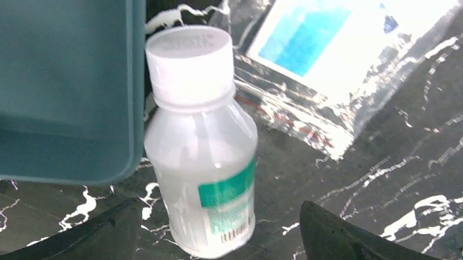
Which half, top or bottom, does the grey-blue divided plastic tray at pixel (38, 59) occupy after the frame is given a three-quarter turn anticlockwise?
top

Which way should the wrist camera pan, right or left, to push the grey-blue divided plastic tray at pixel (38, 59) out of the image soonest?
right

